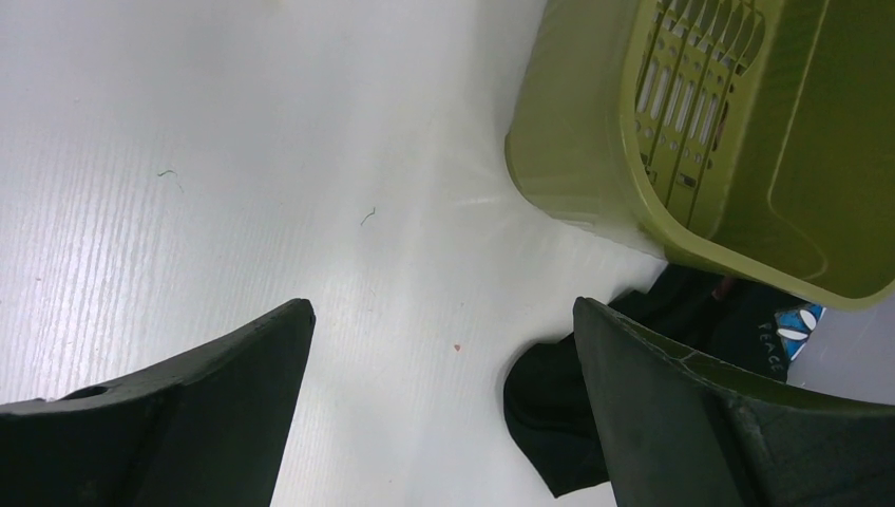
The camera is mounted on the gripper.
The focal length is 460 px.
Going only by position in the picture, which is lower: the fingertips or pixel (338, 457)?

Pixel (338, 457) is lower in the picture.

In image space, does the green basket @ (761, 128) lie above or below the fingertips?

The green basket @ (761, 128) appears above the fingertips in the picture.

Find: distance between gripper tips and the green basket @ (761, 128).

Estimated at 43.5 cm.

